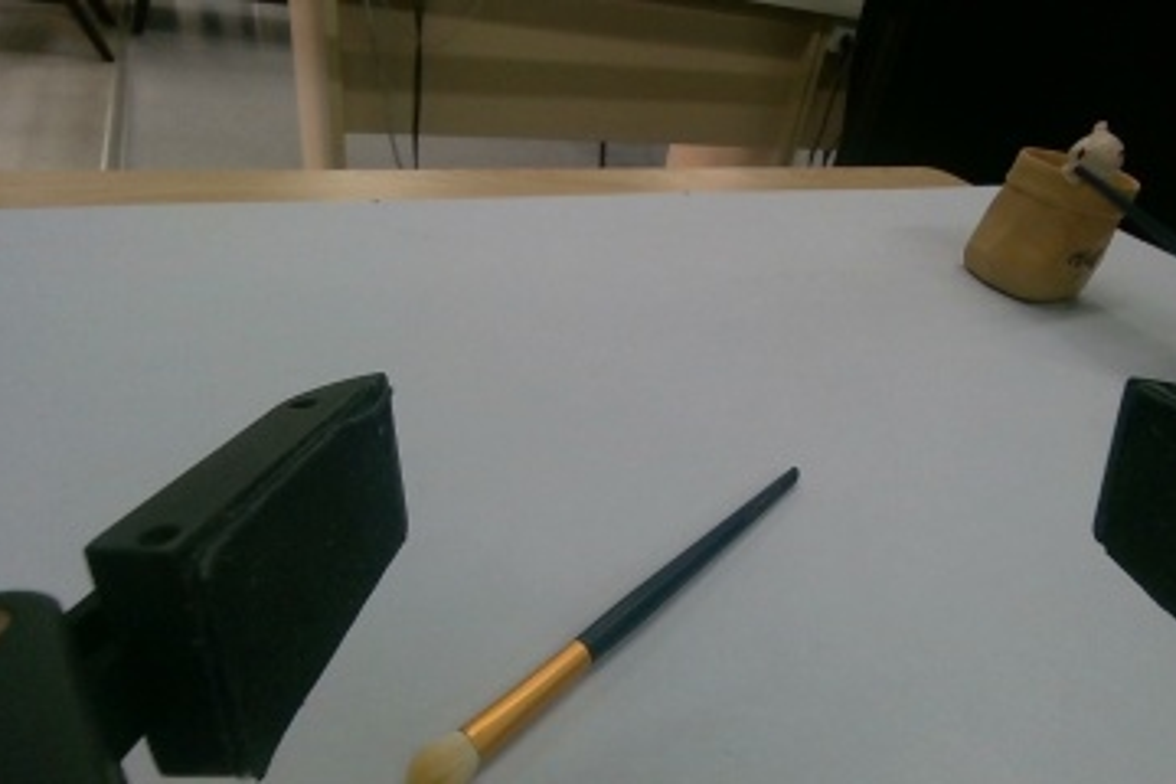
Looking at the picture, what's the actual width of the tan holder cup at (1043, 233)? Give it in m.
0.07m
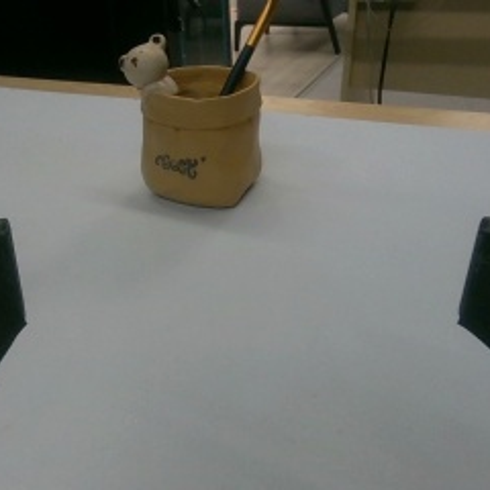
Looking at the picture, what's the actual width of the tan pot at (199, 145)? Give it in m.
0.07m
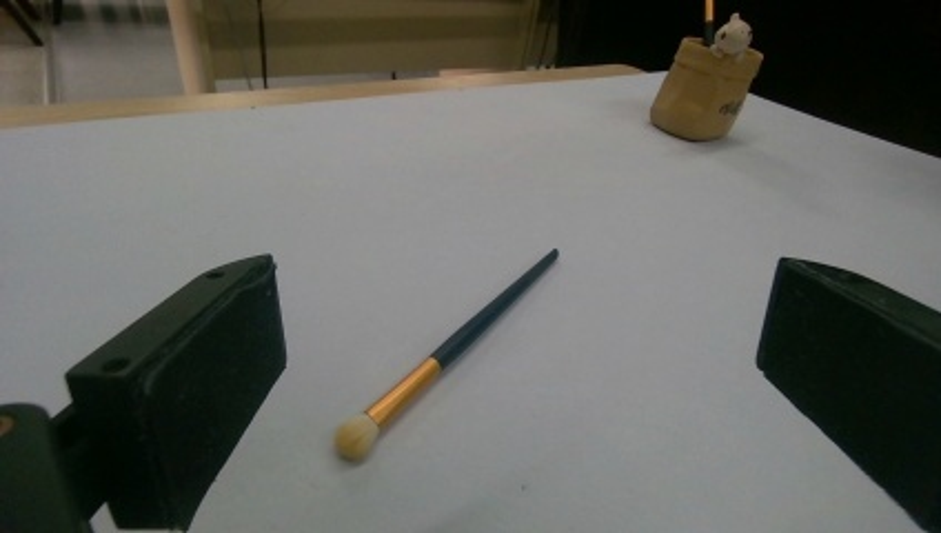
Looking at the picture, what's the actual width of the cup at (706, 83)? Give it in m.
0.08m
